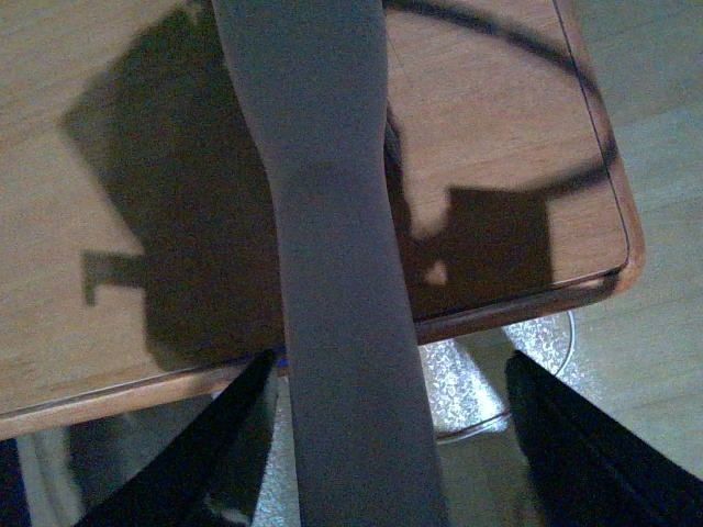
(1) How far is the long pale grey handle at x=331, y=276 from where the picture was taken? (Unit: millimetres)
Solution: Depth: 78 millimetres.
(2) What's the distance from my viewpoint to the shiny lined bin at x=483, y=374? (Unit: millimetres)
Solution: Somewhere near 622 millimetres.
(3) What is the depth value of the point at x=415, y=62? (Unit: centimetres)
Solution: The camera is 14.4 centimetres from the point at x=415, y=62.
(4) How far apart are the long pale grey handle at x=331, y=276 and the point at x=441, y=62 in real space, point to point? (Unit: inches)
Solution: About 4.0 inches.
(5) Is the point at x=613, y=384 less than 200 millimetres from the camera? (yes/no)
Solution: No
